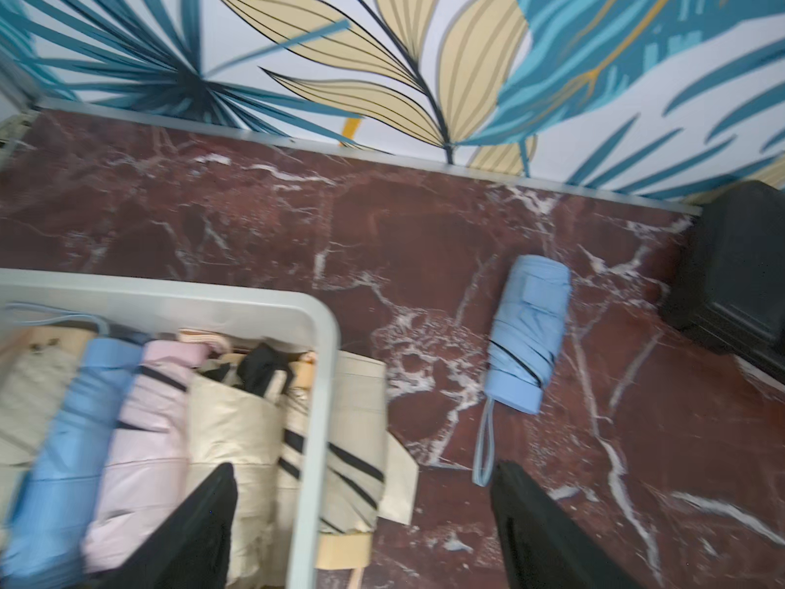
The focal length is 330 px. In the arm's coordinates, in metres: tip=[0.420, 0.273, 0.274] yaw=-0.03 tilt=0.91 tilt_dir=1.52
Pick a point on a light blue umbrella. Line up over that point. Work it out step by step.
Light blue umbrella: at (528, 331)
Where the gripper would land: (362, 467)
Offset right in the image ≈ 0.170 m
Offset up in the image ≈ 0.119 m
Image right, in the arm's axes = (cos(yaw), sin(yaw)) = (cos(-0.03), sin(-0.03)) = (1.000, -0.030)
Image up, in the arm's axes = (-sin(yaw), cos(yaw)) = (0.030, 1.000)
Move = offset right × image right + offset up × image up = 0.170 × (1.000, -0.030) + 0.119 × (0.030, 1.000) = (0.174, 0.114) m
Goal = tip + move = (0.420, 0.273) + (0.174, 0.114) = (0.594, 0.387) m
Distance to move = √(0.174² + 0.114²) = 0.208 m
Lined up already (within 0.02 m)? 0.208 ≥ 0.02, so no
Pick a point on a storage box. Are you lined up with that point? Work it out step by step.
Storage box: at (327, 357)
Where the gripper would land: (362, 467)
Offset right in the image ≈ -0.025 m
Offset up in the image ≈ 0.062 m
Image right, in the arm's axes = (cos(yaw), sin(yaw)) = (cos(-0.03), sin(-0.03)) = (1.000, -0.030)
Image up, in the arm's axes = (-sin(yaw), cos(yaw)) = (0.030, 1.000)
Move = offset right × image right + offset up × image up = -0.025 × (1.000, -0.030) + 0.062 × (0.030, 1.000) = (-0.023, 0.063) m
Goal = tip + move = (0.420, 0.273) + (-0.023, 0.063) = (0.397, 0.336) m
Distance to move = √((-0.023)² + 0.063²) = 0.067 m
Lined up (within 0.02 m)? 0.067 ≥ 0.02, so no
